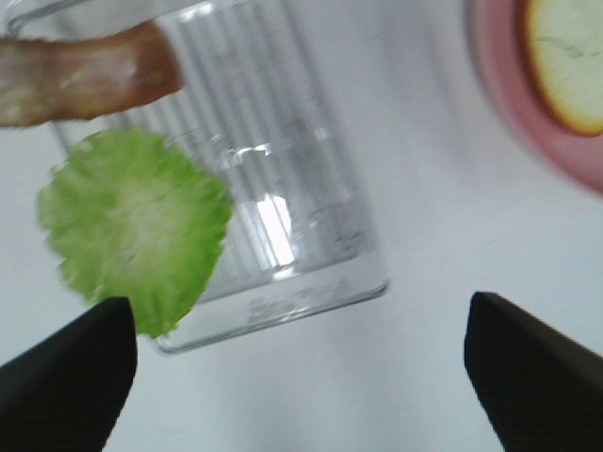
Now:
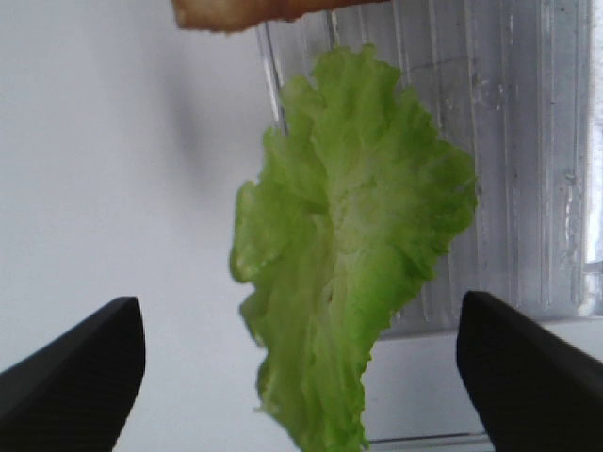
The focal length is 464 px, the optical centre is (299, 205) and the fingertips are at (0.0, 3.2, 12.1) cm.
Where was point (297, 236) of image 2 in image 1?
[89, 216]
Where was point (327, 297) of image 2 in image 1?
[129, 256]
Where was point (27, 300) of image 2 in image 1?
out of view
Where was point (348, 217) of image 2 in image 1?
[145, 218]
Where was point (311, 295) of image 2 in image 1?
[107, 247]
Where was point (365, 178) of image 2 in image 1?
[154, 196]
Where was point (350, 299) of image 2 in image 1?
[159, 266]
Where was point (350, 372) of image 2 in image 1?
[159, 303]
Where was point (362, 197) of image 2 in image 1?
[155, 206]
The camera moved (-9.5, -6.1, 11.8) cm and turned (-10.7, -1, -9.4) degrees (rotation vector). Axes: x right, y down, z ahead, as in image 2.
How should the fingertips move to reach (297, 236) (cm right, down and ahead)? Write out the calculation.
Same point in image 1: (89, 216)
Lens distortion: small
Corrected for the turn = (89, 216) rotated by (10.7, 1, 9.4) degrees = (103, 95)
Parallax in x = 103 − 297 = -194 px
Pixels from centre = 103 − 299 = -196 px
Depth = (focal length × move right − pixels from centre × move ahead) ÷ parallax = (464 × (-9.5) − (-196) × 11.8) ÷ (-194) = (-4408 − (-2312.8)) ÷ (-194) = -2095.2 ÷ (-194) = 10.8 cm
Right of the camera = (x − centre x) × depth ÷ focal length = (297 − 299) × 10.8 ÷ 464 = 0.0 cm
Down from the camera = (y − centre y) × depth ÷ focal length = (236 − 205) × 10.8 ÷ 464 = 0.7 cm
From the fingertips = (right, down, depth) − fingertips = (0.0, 0.7, 10.8) − (0.0, 3.2, 12.1) = (0.0, -2.5, -1.3) cm
Is that point where the fingertips would close? no
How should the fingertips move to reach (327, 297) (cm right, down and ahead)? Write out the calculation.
Same point in image 1: (129, 256)
Lens distortion: small
Corrected for the turn = (129, 256) rotated by (10.7, 1, 9.4) degrees = (139, 142)
Parallax in x = 139 − 327 = -188 px
Pixels from centre = 139 − 299 = -160 px
Depth = (focal length × move right − pixels from centre × move ahead) ÷ parallax = (464 × (-9.5) − (-160) × 11.8) ÷ (-188) = (-4408 − (-1888)) ÷ (-188) = -2520 ÷ (-188) = 13.4 cm
Right of the camera = (x − centre x) × depth ÷ focal length = (327 − 299) × 13.4 ÷ 464 = 0.8 cm
Down from the camera = (y − centre y) × depth ÷ focal length = (297 − 205) × 13.4 ÷ 464 = 2.7 cm
From the fingertips = (right, down, depth) − fingertips = (0.8, 2.7, 13.4) − (0.0, 3.2, 12.1) = (0.8, -0.5, 1.3) cm
Is that point where the fingertips would close? maybe
